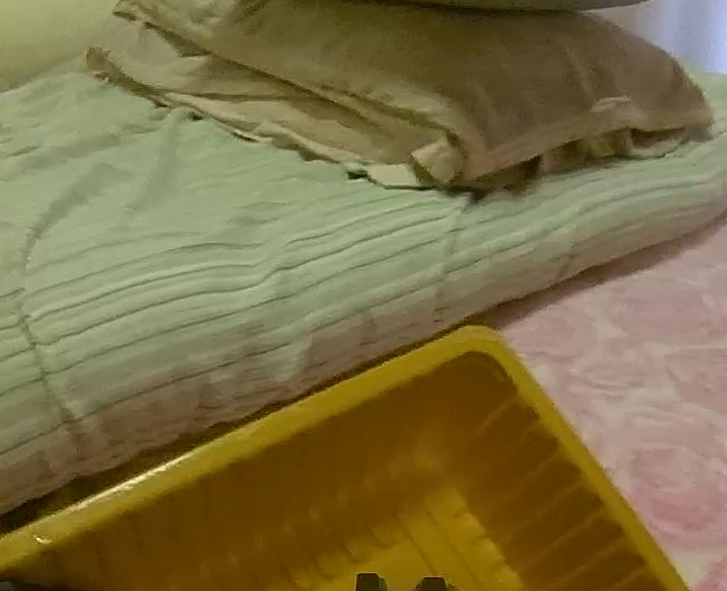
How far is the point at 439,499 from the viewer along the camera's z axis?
0.342 m

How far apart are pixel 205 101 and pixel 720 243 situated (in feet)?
2.086

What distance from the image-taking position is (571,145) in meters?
0.734

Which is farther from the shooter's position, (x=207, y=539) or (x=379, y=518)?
(x=379, y=518)

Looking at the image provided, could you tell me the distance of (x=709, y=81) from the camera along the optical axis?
109.1cm

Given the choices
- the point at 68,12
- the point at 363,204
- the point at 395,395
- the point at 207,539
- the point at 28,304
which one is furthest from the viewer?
the point at 68,12

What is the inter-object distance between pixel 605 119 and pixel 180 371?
1.693 ft

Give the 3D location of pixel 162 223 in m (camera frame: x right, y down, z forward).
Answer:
(-0.141, -0.053, 0.508)

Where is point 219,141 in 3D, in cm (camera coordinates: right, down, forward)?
(-15.2, -16.6, 76.5)

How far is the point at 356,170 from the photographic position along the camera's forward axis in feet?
2.228

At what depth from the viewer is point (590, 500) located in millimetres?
296

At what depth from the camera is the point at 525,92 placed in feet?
2.137

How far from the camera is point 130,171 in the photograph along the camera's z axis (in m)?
0.635

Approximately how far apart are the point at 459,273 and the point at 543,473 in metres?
0.259

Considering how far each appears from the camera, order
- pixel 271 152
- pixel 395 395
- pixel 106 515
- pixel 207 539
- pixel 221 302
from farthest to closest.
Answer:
pixel 271 152
pixel 221 302
pixel 395 395
pixel 207 539
pixel 106 515

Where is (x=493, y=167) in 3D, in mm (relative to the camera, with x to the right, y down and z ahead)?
(110, -112, 626)

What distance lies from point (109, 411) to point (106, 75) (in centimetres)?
77.2

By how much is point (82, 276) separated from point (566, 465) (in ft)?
1.006

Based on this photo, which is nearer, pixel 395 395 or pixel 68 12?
pixel 395 395

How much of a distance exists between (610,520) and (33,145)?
0.657 m

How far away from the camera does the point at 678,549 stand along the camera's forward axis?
1.262 feet

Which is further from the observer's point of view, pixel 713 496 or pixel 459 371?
pixel 713 496

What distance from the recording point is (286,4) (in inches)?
31.61
